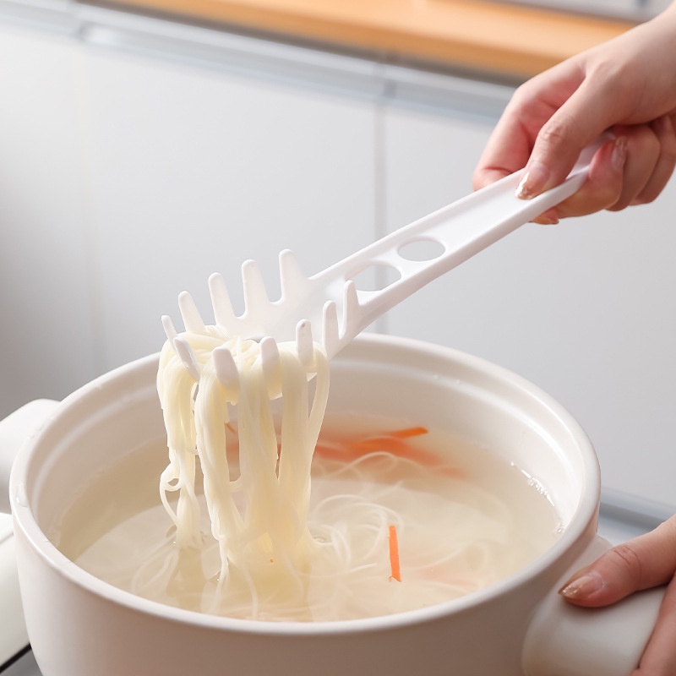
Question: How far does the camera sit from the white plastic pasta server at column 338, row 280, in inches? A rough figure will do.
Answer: 29 in

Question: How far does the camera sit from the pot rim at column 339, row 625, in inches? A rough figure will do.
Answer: 22 in

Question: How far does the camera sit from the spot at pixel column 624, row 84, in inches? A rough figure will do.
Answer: 35 in

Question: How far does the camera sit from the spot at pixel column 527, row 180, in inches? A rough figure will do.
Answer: 31 in

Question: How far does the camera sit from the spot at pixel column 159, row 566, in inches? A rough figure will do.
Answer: 28 in

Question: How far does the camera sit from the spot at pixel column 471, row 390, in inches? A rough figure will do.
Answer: 28 in

